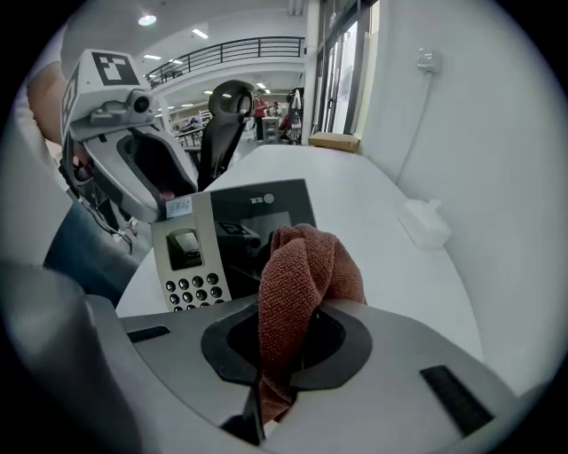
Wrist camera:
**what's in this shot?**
A gripper's wide-angle view of a white table by a wall, with a reddish-brown cloth at the jaws, a keypad device behind it, and a person with a second gripper on the left.

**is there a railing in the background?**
Yes, a dark railing runs along the upper level at the back.

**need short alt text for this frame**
Gripper holding a reddish-brown cloth against a keypad device on a white table.

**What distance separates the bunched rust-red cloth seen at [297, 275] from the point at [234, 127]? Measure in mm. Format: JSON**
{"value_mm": 759}

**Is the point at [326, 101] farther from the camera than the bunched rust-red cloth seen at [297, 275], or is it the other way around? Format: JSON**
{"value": "point at [326, 101]"}

